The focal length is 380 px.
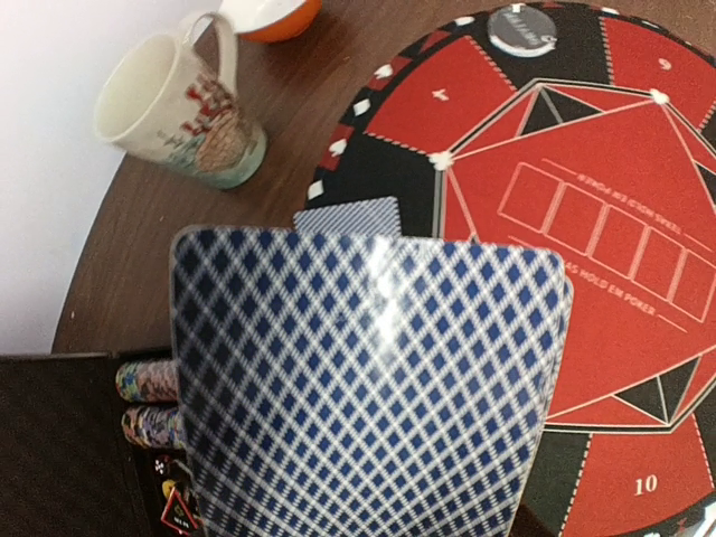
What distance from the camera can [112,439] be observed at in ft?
0.97

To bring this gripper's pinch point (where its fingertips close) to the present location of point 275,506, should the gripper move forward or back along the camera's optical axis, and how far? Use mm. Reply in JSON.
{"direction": "back", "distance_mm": 39}

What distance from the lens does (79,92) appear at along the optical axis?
0.31 m

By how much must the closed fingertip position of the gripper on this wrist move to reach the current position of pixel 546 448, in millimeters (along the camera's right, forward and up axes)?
(125, 135, -67)

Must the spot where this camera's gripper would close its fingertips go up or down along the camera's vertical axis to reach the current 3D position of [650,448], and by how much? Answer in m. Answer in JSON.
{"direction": "down", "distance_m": 0.072}

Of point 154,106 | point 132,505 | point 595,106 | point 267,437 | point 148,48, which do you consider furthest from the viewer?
point 132,505

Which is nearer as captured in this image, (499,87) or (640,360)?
(640,360)

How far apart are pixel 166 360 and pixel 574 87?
41.5 cm

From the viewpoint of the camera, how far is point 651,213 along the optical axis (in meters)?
0.23

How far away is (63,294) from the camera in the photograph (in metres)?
0.40

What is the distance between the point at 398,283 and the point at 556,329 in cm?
2.6

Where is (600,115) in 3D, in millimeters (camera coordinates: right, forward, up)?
(186, 245, 132)

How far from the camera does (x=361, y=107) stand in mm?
302

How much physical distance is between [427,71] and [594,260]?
0.21 metres

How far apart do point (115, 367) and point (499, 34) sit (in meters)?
0.47

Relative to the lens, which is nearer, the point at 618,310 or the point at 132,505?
the point at 618,310

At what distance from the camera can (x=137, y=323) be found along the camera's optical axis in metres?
0.35

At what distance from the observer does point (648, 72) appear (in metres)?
0.23

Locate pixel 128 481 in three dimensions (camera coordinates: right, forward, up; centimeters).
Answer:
(-24.2, 28.7, -20.3)

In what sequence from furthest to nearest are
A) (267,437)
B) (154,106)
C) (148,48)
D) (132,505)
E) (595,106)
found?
(132,505) → (595,106) → (148,48) → (154,106) → (267,437)

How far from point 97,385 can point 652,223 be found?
20.24 inches

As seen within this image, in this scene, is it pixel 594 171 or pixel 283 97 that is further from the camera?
pixel 283 97

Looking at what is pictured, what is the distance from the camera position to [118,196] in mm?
387

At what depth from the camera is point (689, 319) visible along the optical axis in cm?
20.8

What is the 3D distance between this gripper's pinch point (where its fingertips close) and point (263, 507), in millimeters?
46

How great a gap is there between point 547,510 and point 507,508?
0.753ft

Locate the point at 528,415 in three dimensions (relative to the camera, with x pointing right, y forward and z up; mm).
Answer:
(26, 55, -22)
